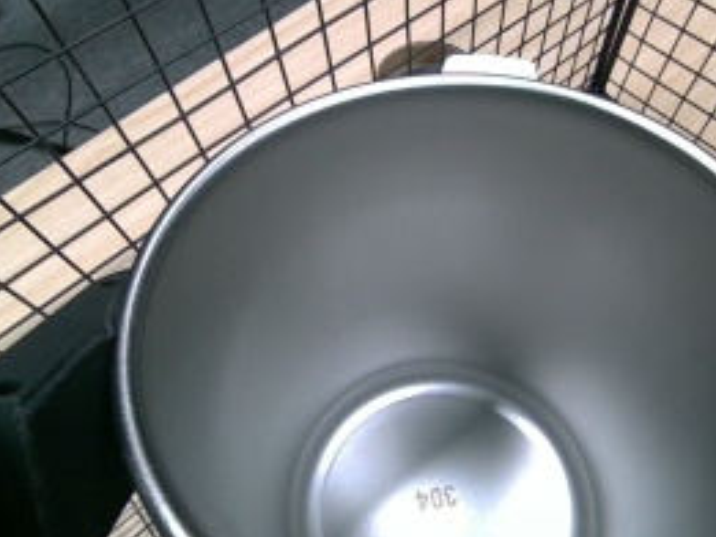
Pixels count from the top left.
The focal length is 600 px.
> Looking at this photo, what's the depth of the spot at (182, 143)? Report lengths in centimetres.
Maybe 28 cm.
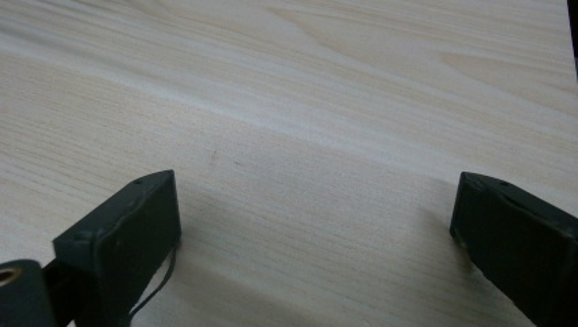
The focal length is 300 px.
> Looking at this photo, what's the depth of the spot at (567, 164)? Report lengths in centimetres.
Maybe 12 cm.
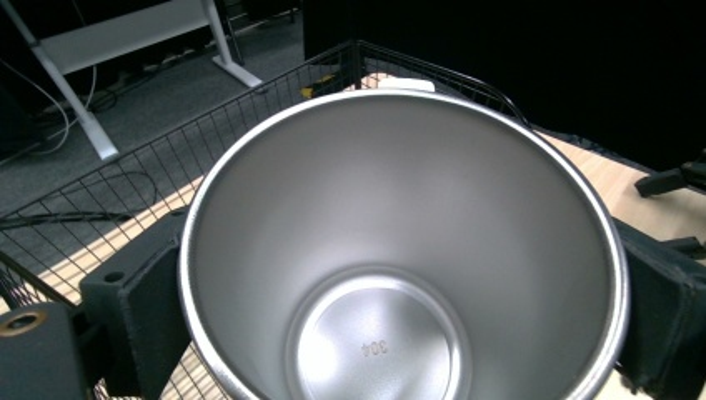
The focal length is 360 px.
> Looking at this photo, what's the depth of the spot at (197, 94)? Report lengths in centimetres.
Maybe 193 cm.
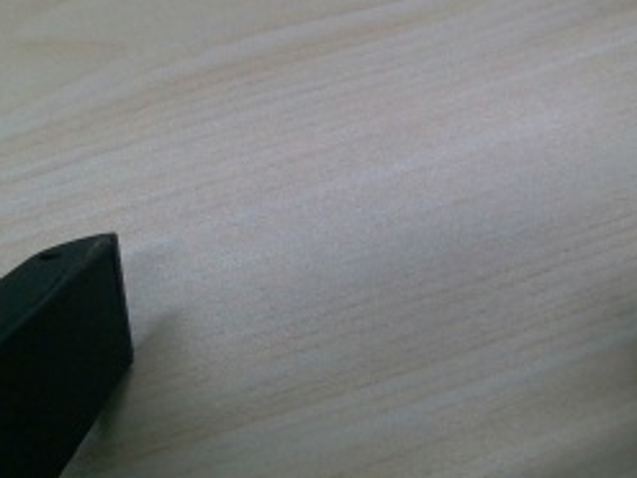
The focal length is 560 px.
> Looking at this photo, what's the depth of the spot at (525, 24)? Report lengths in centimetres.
Maybe 13 cm.
